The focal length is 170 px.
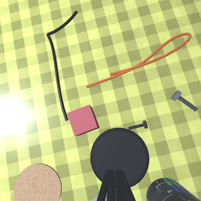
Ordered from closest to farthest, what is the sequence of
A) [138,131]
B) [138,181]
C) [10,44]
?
[138,181] < [138,131] < [10,44]

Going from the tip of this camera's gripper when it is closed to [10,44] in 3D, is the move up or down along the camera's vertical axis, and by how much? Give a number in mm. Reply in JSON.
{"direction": "up", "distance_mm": 174}

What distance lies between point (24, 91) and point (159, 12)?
0.321m

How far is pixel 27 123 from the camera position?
1.066 feet

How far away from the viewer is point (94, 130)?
0.312 meters

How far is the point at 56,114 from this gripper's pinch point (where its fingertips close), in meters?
0.230

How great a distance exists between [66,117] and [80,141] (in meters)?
0.052

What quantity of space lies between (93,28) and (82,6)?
0.194 ft

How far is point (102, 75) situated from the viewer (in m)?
0.330

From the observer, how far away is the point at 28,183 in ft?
0.984

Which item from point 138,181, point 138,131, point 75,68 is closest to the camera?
point 138,181

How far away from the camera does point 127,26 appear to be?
0.346 m

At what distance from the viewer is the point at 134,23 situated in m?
0.346

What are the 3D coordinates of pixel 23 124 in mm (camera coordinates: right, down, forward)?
(-151, 47, 325)

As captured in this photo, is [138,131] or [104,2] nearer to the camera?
[138,131]

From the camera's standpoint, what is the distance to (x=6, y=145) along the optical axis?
0.320 m

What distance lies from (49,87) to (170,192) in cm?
27.0

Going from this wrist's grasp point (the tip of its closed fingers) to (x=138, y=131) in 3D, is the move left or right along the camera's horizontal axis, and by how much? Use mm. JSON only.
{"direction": "right", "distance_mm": 60}

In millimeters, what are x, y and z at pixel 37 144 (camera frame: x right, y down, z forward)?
(-120, 84, 316)

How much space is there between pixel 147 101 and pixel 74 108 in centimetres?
13.9

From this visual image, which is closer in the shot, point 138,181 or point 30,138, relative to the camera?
point 138,181

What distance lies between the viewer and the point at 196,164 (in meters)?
0.287

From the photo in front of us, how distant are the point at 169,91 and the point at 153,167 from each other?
0.467 ft

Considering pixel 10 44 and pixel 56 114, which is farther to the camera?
pixel 10 44

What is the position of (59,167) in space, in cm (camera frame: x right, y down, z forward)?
(-7.5, 12.2, 30.5)

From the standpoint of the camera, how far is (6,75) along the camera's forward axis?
347 mm

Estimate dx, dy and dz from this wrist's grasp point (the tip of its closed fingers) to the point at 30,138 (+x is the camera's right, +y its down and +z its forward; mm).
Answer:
(-143, 21, 203)
